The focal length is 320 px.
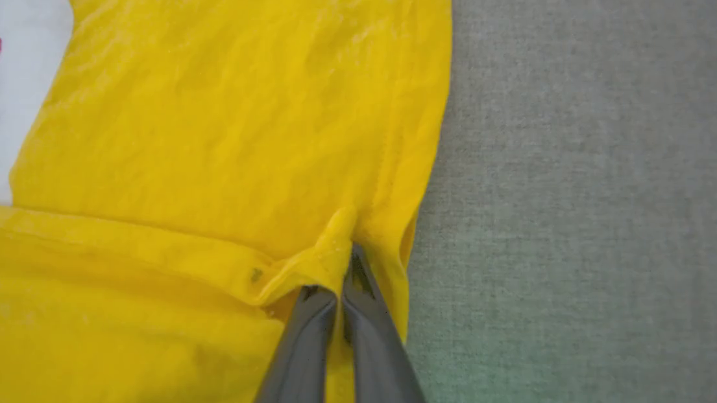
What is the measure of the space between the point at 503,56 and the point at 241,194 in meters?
0.100

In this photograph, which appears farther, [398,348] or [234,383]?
[234,383]

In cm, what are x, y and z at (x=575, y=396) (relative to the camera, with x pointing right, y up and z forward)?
(6.3, -5.7, 9.2)

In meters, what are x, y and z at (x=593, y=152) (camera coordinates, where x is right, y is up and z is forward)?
(0.075, 0.016, 0.105)

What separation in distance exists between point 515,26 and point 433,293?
0.097 metres

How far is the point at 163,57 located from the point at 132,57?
12 mm

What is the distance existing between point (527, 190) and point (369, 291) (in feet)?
0.196

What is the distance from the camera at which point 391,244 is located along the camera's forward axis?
95 millimetres

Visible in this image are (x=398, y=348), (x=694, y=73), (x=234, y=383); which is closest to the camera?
(x=398, y=348)

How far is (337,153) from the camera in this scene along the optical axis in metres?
0.104

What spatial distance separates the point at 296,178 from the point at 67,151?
85mm

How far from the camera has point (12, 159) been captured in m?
0.106

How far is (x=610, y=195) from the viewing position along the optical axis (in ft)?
0.334

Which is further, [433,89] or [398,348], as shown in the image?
[433,89]

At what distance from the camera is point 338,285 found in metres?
0.086

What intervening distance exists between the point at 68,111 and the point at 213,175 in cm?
6.3

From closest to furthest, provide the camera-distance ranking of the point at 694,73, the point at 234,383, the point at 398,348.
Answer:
the point at 398,348, the point at 234,383, the point at 694,73

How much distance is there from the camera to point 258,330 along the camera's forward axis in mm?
91

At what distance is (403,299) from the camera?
9.3 centimetres

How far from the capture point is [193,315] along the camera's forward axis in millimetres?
93

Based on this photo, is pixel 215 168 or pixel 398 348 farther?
pixel 215 168

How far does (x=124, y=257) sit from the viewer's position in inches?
3.80

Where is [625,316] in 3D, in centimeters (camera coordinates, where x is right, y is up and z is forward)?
(7.9, -3.4, 9.5)
